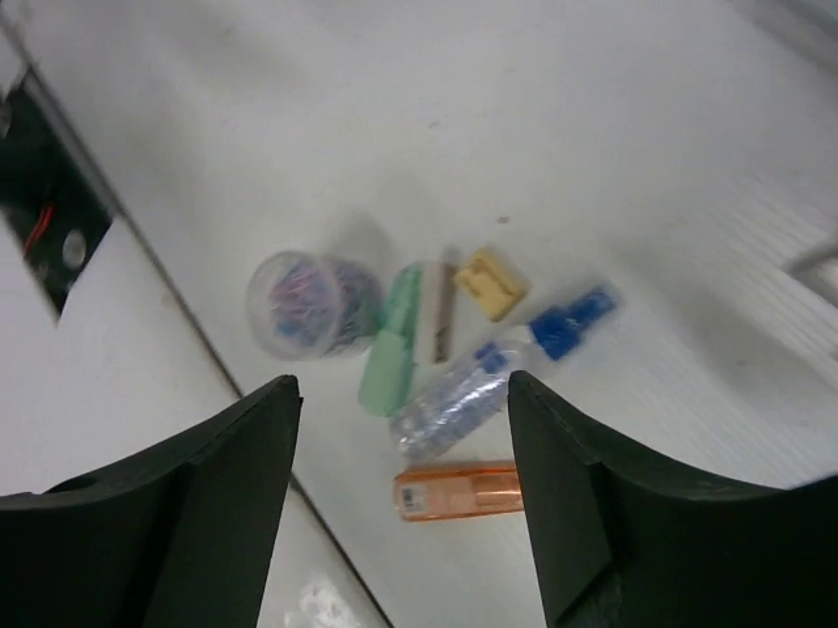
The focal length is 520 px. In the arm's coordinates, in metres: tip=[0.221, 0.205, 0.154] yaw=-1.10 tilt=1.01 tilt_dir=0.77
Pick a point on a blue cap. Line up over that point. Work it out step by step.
Blue cap: at (557, 327)
Spot straight below the gripper: (523, 370)
Gap right in the image ≈ 0.023 m
Gap up in the image ≈ 0.020 m
Image right, in the arm's axes = (cos(yaw), sin(yaw)) = (cos(-1.10), sin(-1.10)) = (0.454, -0.891)
Image up, in the arm's axes = (-sin(yaw), cos(yaw)) = (0.891, 0.454)
Move = gap right × image right + gap up × image up = 0.023 × (0.454, -0.891) + 0.020 × (0.891, 0.454) = (0.028, -0.011) m
Target = tip + move = (0.221, 0.205) + (0.028, -0.011) = (0.249, 0.194) m
Distance to move = √(0.028² + (-0.011)²) = 0.030 m
Lined up before moving (within 0.02 m)? 0.030 ≥ 0.02, so no
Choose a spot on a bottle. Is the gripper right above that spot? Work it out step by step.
Bottle: at (458, 402)
Spot straight below the gripper: (523, 370)
Gap right in the image ≈ -0.026 m
Gap up in the image ≈ -0.015 m
Image right, in the arm's axes = (cos(yaw), sin(yaw)) = (cos(-1.10), sin(-1.10)) = (0.454, -0.891)
Image up, in the arm's axes = (-sin(yaw), cos(yaw)) = (0.891, 0.454)
Move = gap right × image right + gap up × image up = -0.026 × (0.454, -0.891) + (-0.015) × (0.891, 0.454) = (-0.025, 0.016) m
Target = tip + move = (0.221, 0.205) + (-0.025, 0.016) = (0.196, 0.221) m
Distance to move = √((-0.025)² + 0.016²) = 0.030 m
Lined up (within 0.02 m)? 0.030 ≥ 0.02, so no
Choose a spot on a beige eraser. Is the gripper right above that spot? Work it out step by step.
Beige eraser: at (485, 278)
Spot straight below the gripper: (523, 370)
Gap right in the image ≈ -0.015 m
Gap up in the image ≈ 0.048 m
Image right, in the arm's axes = (cos(yaw), sin(yaw)) = (cos(-1.10), sin(-1.10)) = (0.454, -0.891)
Image up, in the arm's axes = (-sin(yaw), cos(yaw)) = (0.891, 0.454)
Move = gap right × image right + gap up × image up = -0.015 × (0.454, -0.891) + 0.048 × (0.891, 0.454) = (0.036, 0.035) m
Target = tip + move = (0.221, 0.205) + (0.036, 0.035) = (0.257, 0.240) m
Distance to move = √(0.036² + 0.035²) = 0.050 m
Lined up (within 0.02 m)? 0.050 ≥ 0.02, so no
